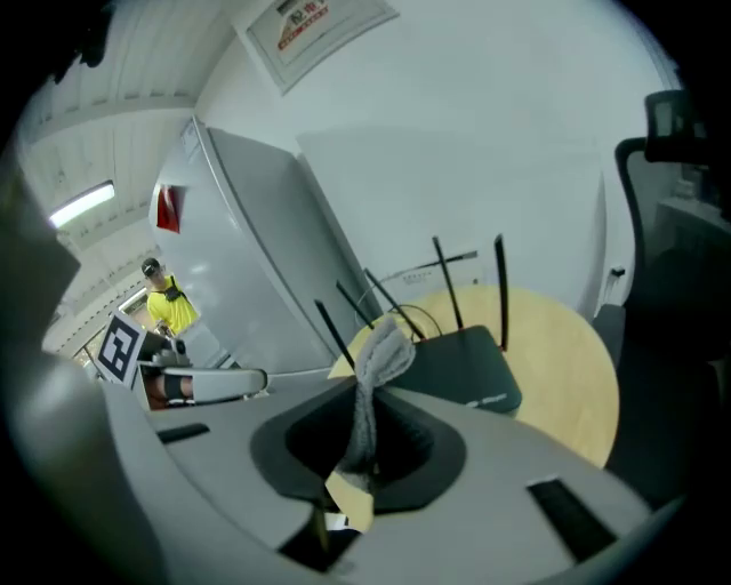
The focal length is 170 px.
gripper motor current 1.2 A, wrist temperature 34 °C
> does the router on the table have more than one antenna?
Yes, it has several antennas sticking up.
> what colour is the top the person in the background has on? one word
Yellow
> Where along the depth axis is the spot at pixel 404,160, counting from the camera?
429 mm
> i need the depth for the cloth seen at 382,353
106 mm
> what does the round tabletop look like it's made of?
It looks like light-coloured wood or a wood-effect board.
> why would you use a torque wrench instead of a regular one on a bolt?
It lets you tighten the bolt to a set torque so you don't over- or under-tighten it.
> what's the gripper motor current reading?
The gripper motor current is 1.2 A.
